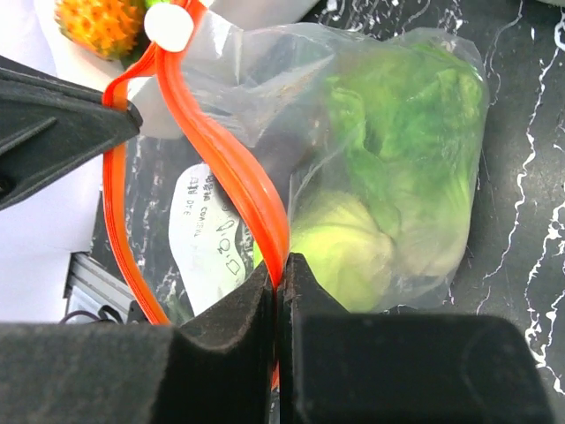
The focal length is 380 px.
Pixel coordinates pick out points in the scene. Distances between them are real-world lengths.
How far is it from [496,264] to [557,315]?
61mm

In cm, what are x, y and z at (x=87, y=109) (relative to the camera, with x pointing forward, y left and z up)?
(18.3, 9.1, 4.8)

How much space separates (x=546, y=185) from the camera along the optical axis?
0.314 m

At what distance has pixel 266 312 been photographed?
10.3cm

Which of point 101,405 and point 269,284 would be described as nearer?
point 101,405

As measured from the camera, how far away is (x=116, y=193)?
8.58 inches

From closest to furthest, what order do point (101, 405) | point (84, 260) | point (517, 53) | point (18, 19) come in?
point (101, 405), point (517, 53), point (18, 19), point (84, 260)

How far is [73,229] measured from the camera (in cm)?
75.3

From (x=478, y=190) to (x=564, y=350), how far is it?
0.495 feet

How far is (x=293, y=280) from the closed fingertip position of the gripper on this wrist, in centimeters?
3.5

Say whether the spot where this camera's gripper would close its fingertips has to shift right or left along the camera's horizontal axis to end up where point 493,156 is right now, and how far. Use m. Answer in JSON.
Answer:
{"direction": "right", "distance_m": 0.194}

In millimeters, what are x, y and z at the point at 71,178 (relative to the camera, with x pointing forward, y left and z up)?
(717, 386, 61)

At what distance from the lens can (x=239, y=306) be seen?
94mm

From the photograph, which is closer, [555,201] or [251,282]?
[251,282]

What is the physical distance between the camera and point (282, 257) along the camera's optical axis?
5.07 inches

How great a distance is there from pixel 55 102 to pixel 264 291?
141 mm

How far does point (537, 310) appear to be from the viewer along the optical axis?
12.36 inches

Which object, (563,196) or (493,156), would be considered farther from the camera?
(493,156)

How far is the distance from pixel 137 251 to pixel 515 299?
0.554 m

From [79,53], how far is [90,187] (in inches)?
10.59

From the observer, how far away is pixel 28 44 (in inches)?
24.28

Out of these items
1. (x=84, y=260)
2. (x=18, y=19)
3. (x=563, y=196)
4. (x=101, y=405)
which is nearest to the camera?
(x=101, y=405)

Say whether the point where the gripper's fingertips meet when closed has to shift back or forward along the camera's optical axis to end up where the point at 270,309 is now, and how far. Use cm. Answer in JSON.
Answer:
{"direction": "back", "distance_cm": 3.0}

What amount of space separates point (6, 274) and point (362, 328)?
0.820 metres

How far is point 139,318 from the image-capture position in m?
0.631

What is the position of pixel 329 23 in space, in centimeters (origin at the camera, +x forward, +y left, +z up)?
(44.7, -5.6, 22.1)

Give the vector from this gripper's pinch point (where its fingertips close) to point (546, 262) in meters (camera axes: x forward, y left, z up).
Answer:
(0.163, -0.225, -0.025)
